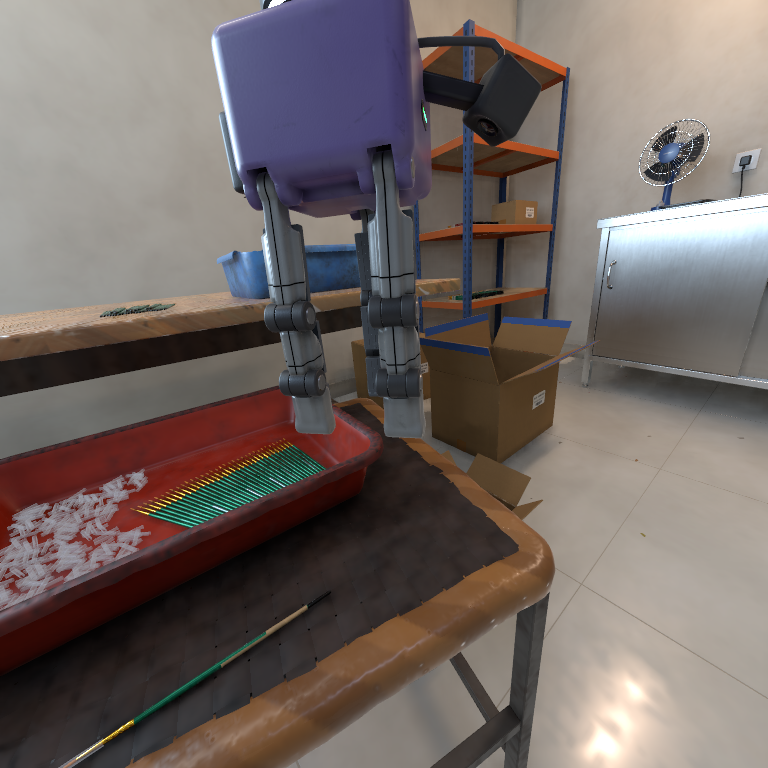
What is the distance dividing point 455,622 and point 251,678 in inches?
6.41

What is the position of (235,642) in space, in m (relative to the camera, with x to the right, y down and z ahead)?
(-0.123, 0.215, 0.266)

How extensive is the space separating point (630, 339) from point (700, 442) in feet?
1.918

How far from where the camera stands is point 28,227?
45.76 inches

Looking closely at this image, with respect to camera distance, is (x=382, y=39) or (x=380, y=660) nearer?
(x=382, y=39)

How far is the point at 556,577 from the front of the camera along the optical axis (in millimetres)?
799

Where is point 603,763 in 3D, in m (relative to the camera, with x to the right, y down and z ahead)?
(0.346, 0.598, 0.504)

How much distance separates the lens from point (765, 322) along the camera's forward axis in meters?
1.272

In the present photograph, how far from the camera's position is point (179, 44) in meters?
1.275

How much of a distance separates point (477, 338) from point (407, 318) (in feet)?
4.934

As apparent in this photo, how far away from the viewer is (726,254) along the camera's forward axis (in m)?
1.296

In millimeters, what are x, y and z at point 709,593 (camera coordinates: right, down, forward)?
(746, 480, 732)

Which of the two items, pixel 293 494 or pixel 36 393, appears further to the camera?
pixel 36 393

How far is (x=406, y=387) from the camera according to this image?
15.5cm

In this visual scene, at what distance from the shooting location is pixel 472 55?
1.524 meters

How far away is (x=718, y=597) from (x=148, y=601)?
1.101m

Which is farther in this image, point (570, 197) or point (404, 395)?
point (570, 197)

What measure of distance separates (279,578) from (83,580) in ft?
0.498

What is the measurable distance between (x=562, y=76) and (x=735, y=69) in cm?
83.5

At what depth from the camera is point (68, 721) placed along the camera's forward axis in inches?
8.88

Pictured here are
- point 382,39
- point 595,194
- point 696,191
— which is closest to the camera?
point 382,39

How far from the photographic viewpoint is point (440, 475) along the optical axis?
45.3 centimetres

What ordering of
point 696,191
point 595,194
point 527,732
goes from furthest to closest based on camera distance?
point 595,194, point 696,191, point 527,732
